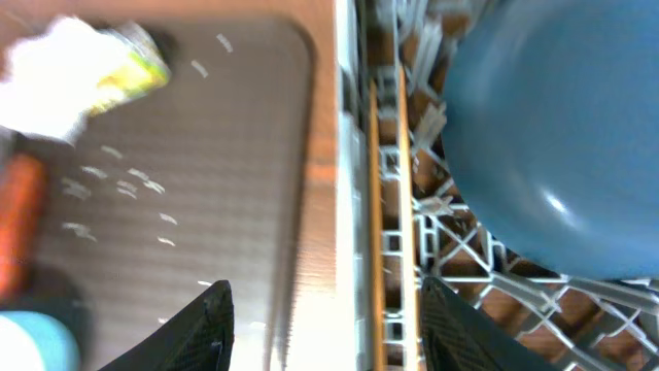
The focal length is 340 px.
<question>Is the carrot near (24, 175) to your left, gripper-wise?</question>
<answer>yes</answer>
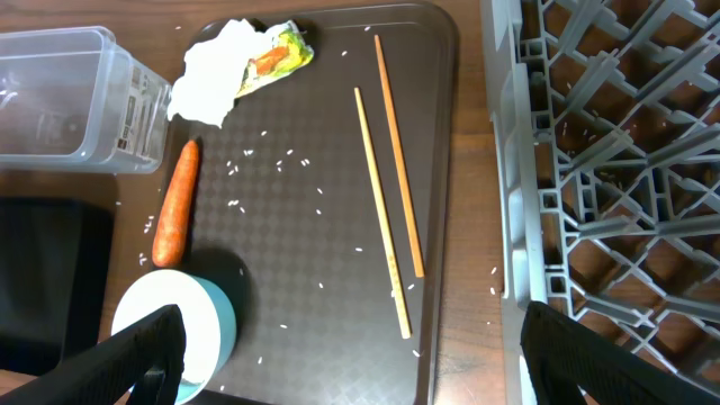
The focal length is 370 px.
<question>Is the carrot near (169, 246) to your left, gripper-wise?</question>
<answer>yes</answer>
